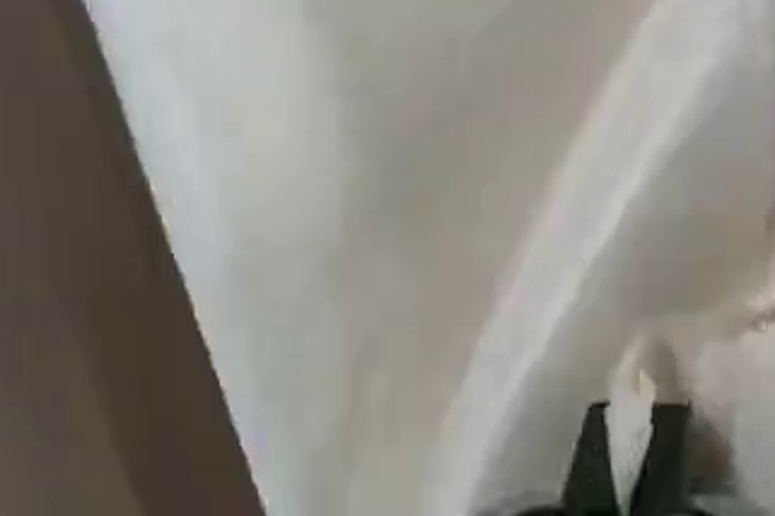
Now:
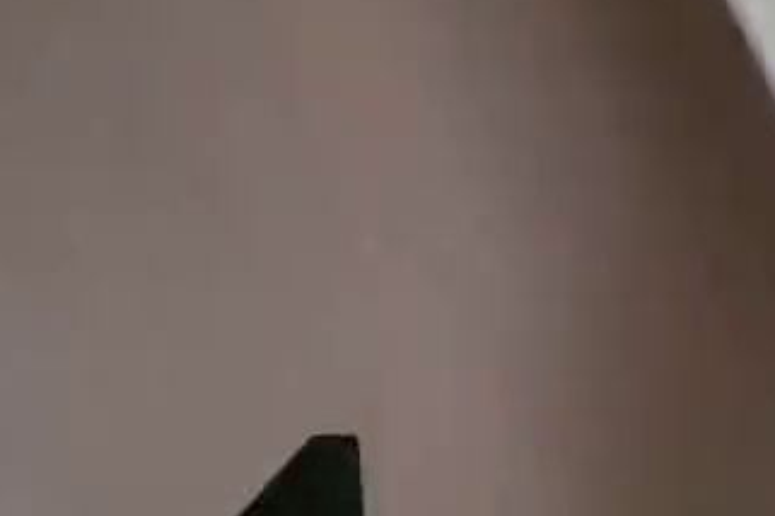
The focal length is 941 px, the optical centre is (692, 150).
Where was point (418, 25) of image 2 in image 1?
out of view
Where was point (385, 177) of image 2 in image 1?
out of view
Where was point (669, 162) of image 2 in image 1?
out of view
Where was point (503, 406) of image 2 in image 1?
out of view
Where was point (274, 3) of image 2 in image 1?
out of view
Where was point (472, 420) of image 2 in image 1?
out of view
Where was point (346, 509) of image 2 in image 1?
on the gripper
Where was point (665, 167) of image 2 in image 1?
out of view
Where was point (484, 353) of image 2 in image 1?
out of view
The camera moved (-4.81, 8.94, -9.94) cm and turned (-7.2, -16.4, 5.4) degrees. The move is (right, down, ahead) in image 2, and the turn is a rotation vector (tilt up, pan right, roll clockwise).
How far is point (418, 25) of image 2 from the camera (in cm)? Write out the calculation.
Match in image 1: out of view, so can't triangulate
Estimated depth: about 38.6 cm
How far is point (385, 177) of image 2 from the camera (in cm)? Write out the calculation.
Match in image 1: out of view, so can't triangulate
Estimated depth: about 41.1 cm
